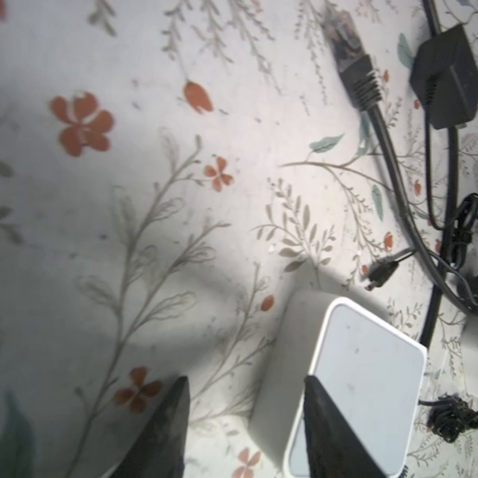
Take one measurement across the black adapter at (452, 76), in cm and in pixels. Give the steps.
True span ≈ 4.4 cm
Edges: (414, 90), (477, 68)
Span in the image = √((477 − 414)² + (90 − 68)²) = 67 px
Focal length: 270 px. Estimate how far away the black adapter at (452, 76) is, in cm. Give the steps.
Distance = focal length × true span ÷ span in the image = 270 × 4.4 ÷ 67 = 17.7 cm
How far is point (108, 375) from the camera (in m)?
0.08
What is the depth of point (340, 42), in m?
0.13
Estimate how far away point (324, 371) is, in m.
0.11
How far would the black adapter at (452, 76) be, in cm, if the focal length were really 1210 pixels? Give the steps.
Distance = focal length × true span ÷ span in the image = 1210 × 4.4 ÷ 67 = 79.5 cm
